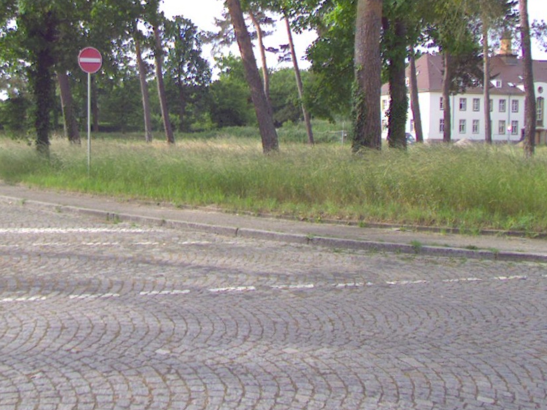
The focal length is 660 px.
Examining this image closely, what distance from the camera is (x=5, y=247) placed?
8.12m

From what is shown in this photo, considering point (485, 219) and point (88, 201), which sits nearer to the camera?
point (485, 219)

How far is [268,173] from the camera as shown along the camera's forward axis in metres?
12.8

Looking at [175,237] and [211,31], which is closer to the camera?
[175,237]

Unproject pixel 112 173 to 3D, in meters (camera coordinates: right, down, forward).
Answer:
(-3.59, -0.66, 14.56)

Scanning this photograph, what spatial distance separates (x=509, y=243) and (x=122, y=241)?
18.0ft

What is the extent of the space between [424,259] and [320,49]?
13.7 meters

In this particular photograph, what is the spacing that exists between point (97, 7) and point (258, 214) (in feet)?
35.4

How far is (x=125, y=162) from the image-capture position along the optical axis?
14304 millimetres

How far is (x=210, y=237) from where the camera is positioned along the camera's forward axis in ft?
33.3

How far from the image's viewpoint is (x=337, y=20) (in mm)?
26751

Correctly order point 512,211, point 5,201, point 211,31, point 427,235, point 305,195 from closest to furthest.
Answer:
point 427,235 < point 512,211 < point 305,195 < point 5,201 < point 211,31

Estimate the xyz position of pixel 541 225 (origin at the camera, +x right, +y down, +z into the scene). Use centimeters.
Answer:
(395, 25, 1126)

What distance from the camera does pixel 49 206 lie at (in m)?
12.9

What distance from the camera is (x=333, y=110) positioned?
26.0m

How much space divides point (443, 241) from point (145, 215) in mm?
4810

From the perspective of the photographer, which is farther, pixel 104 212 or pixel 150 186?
pixel 150 186

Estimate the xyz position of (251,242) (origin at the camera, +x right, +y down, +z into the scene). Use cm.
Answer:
(-35, 53, 998)

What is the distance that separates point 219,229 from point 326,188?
8.09ft

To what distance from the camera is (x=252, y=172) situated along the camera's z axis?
12709mm

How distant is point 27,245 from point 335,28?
59.6 feet

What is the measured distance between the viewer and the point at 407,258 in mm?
9467

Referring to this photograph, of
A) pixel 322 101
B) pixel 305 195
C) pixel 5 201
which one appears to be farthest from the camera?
pixel 322 101
